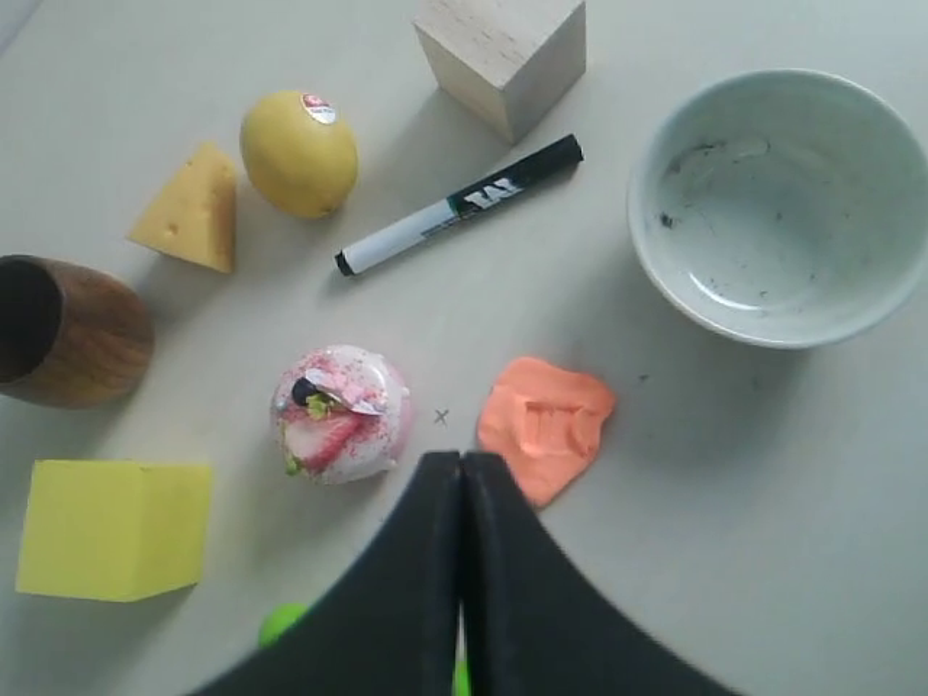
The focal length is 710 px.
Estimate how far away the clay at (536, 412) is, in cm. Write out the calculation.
Real span: about 6.4 cm
Edges: (500, 376), (590, 465)
Apparent span = sqrt((590 - 500)^2 + (465 - 376)^2) = 127 px
Distance = focal length * real span / apparent span = 710 * 6.4 / 127 = 35.8 cm
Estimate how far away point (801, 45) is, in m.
0.382
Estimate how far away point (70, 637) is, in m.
0.392
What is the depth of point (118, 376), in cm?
37.9
